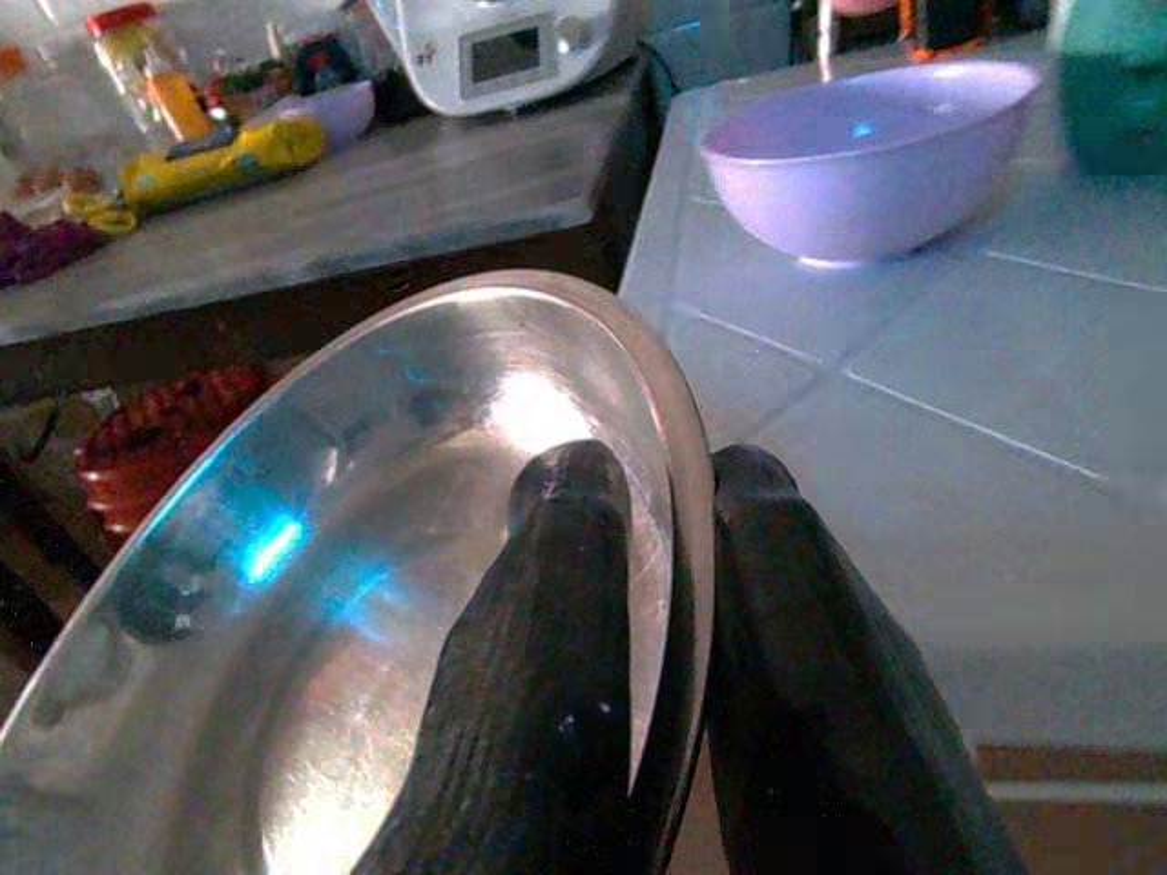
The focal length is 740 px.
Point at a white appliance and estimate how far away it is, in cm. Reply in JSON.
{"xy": [476, 55], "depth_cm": 86.5}
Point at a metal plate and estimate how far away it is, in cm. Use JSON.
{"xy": [216, 720], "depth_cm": 16.5}
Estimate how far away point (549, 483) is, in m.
0.084
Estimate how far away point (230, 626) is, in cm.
17.5
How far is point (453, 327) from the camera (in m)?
0.161
